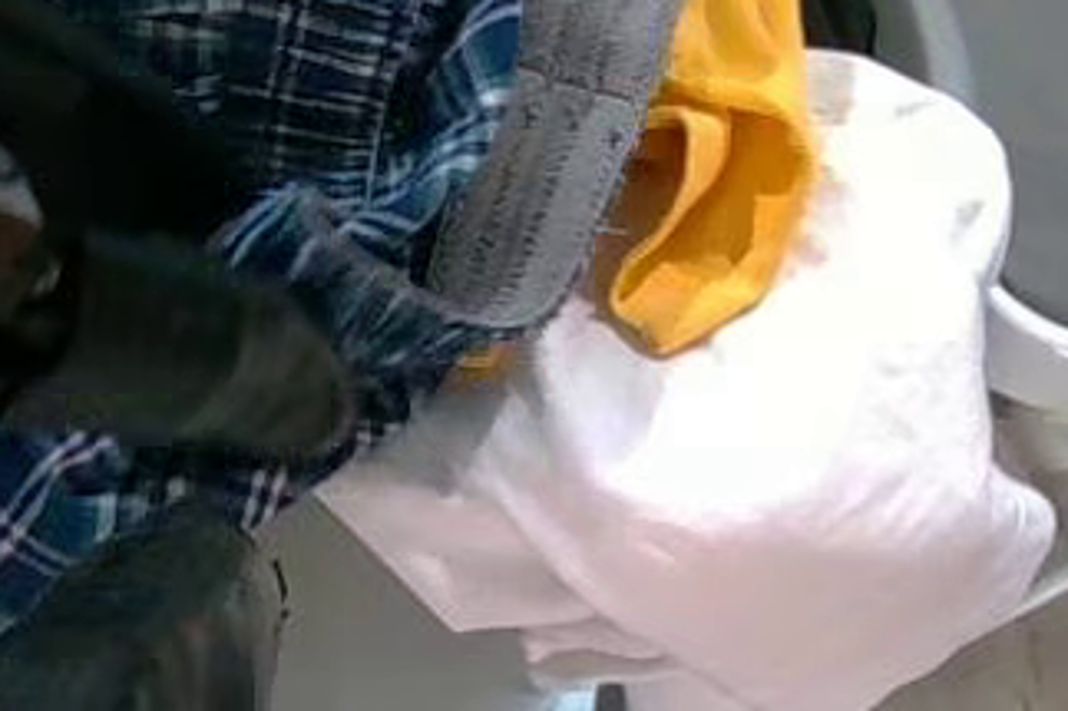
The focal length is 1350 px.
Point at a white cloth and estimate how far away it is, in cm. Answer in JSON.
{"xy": [762, 527], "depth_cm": 27.0}
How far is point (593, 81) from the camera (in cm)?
26.0
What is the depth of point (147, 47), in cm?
23.0
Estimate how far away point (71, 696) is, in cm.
7.1
